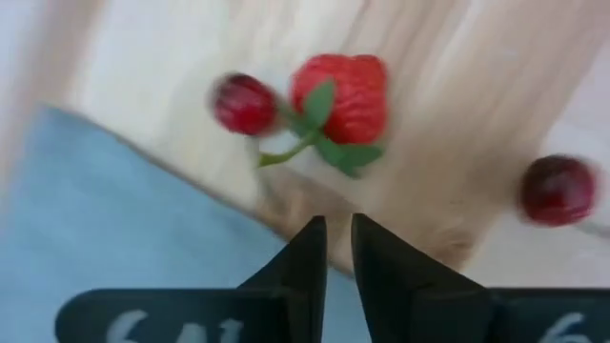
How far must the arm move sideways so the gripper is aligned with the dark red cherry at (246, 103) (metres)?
left by 0.03 m
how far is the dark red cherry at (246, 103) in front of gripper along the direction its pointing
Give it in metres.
around 0.01 m
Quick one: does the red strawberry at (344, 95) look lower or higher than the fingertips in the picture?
higher
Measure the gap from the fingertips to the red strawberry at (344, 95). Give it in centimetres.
around 5 cm
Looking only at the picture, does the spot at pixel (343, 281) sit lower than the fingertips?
yes
